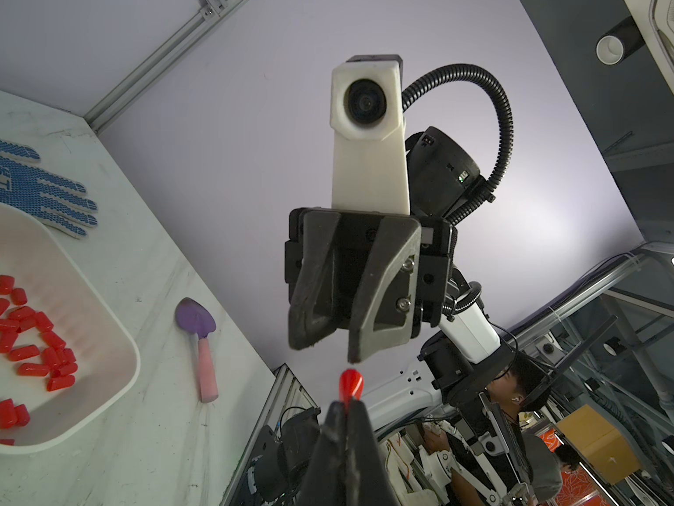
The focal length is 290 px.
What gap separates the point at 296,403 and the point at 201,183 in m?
0.567

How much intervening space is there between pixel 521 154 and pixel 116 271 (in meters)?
0.868

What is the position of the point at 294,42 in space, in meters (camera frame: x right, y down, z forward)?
(-0.098, -0.457, 0.690)

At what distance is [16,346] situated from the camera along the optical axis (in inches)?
13.30

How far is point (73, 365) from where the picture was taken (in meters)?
0.364

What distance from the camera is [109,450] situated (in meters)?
0.355

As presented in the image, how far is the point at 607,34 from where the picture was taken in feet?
5.029

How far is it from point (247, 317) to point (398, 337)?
706mm

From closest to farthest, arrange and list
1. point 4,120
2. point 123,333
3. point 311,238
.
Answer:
1. point 311,238
2. point 123,333
3. point 4,120

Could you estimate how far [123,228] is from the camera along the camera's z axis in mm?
593

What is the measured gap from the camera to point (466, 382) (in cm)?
43.3

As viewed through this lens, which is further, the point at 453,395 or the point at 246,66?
the point at 246,66

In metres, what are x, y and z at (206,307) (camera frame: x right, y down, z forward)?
(-0.287, 0.113, 0.669)

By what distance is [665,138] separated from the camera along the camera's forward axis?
2078mm

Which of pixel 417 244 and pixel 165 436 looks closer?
pixel 417 244

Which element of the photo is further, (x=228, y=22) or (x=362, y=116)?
(x=228, y=22)

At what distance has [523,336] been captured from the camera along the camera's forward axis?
739 mm

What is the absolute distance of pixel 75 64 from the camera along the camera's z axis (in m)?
0.600

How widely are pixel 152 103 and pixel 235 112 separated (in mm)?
199

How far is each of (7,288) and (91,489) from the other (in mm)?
229

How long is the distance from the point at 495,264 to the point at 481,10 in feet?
1.810

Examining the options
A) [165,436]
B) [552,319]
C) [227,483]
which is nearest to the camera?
[165,436]

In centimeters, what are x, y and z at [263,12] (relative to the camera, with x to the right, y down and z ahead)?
(-16.6, -51.6, 68.3)
